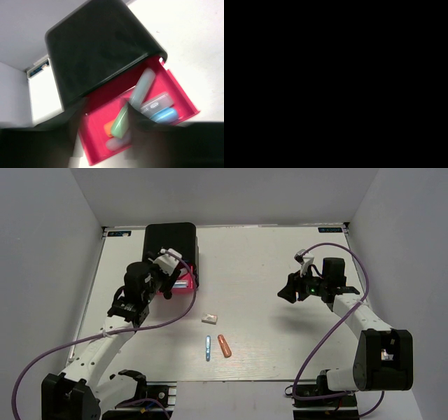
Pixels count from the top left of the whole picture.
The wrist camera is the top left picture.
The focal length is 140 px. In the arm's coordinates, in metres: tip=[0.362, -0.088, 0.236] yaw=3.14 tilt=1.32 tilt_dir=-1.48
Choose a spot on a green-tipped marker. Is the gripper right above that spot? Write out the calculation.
Green-tipped marker: pixel (138, 92)
Spot straight below the gripper: (138, 126)
Error right in the image ≈ 0.028 m
Error up in the image ≈ 0.028 m
Image right, in the arm's axes = (cos(yaw), sin(yaw)) = (cos(3.14), sin(3.14)) = (-1.000, 0.002)
Image up, in the arm's axes = (-sin(yaw), cos(yaw)) = (-0.002, -1.000)
Move = error right × image right + error up × image up = 0.028 × (-1.000, 0.002) + 0.028 × (-0.002, -1.000) = (-0.028, -0.028) m
New position = tip + move = (0.362, -0.088) + (-0.028, -0.028) = (0.334, -0.116) m
Length of the move = √((-0.028)² + (-0.028)²) = 0.040 m
Lined up (within 0.02 m)? 0.040 ≥ 0.02, so no
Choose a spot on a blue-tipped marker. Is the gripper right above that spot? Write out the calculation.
Blue-tipped marker: pixel (164, 114)
Spot straight below the gripper: (138, 126)
Error right in the image ≈ 0.060 m
Error up in the image ≈ -0.005 m (as if seen from straight overhead; perspective puts the point's pixel above the landing spot)
Image right, in the arm's axes = (cos(yaw), sin(yaw)) = (cos(3.14), sin(3.14)) = (-1.000, 0.002)
Image up, in the arm's axes = (-sin(yaw), cos(yaw)) = (-0.002, -1.000)
Move = error right × image right + error up × image up = 0.060 × (-1.000, 0.002) + (-0.005) × (-0.002, -1.000) = (-0.060, 0.005) m
New position = tip + move = (0.362, -0.088) + (-0.060, 0.005) = (0.302, -0.083) m
Length of the move = √((-0.060)² + 0.005²) = 0.060 m
Lined up (within 0.02 m)? 0.060 ≥ 0.02, so no
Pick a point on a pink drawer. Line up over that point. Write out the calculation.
Pink drawer: pixel (92, 147)
Spot straight below the gripper: (138, 126)
Error right in the image ≈ -0.059 m
Error up in the image ≈ -0.047 m
Image right, in the arm's axes = (cos(yaw), sin(yaw)) = (cos(3.14), sin(3.14)) = (-1.000, 0.002)
Image up, in the arm's axes = (-sin(yaw), cos(yaw)) = (-0.002, -1.000)
Move = error right × image right + error up × image up = -0.059 × (-1.000, 0.002) + (-0.047) × (-0.002, -1.000) = (0.059, 0.047) m
New position = tip + move = (0.362, -0.088) + (0.059, 0.047) = (0.421, -0.041) m
Length of the move = √(0.059² + 0.047²) = 0.075 m
Lined up before the move (within 0.02 m)? 0.075 ≥ 0.02, so no
